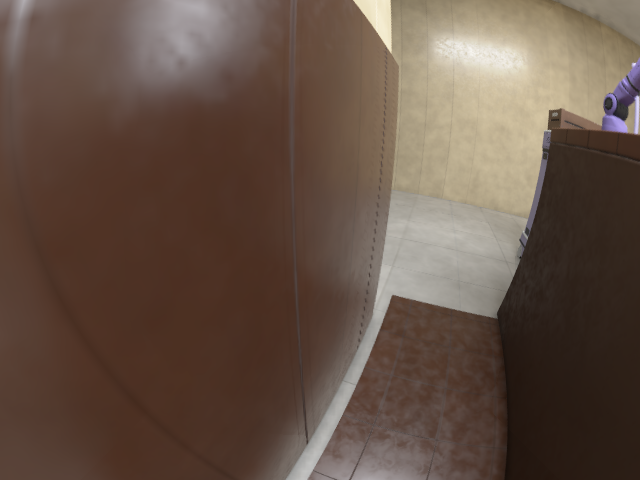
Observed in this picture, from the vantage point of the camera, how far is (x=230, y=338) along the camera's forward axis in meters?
0.18

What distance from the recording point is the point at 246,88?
0.14 meters

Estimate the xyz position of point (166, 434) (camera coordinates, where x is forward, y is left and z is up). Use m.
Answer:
(0.118, 0.112, -0.142)

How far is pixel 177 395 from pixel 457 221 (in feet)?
7.81

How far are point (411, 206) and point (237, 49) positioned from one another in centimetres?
247.2

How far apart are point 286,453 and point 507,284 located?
1.44 meters

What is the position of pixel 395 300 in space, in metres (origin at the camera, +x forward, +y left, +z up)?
(1.101, -0.351, -0.282)

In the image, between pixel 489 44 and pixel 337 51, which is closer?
pixel 337 51

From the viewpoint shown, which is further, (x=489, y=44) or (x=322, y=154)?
(x=489, y=44)

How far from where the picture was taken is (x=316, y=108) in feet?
0.75

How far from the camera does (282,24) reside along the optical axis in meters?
0.15

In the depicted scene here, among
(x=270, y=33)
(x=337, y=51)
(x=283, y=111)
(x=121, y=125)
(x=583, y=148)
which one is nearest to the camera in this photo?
(x=121, y=125)

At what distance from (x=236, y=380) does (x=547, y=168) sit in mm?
1114

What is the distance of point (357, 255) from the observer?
1.678 ft

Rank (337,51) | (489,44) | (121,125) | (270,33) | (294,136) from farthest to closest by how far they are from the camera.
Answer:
(489,44) > (337,51) > (294,136) > (270,33) > (121,125)

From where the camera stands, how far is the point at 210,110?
0.12 m

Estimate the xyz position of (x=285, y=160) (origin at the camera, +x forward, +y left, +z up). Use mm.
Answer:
(204, 29, 68)

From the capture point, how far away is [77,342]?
6.9 centimetres

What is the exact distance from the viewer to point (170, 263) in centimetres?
12.0

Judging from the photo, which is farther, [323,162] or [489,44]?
[489,44]

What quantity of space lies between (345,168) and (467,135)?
273.7 cm

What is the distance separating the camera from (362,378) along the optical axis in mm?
734

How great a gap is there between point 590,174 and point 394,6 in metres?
3.00
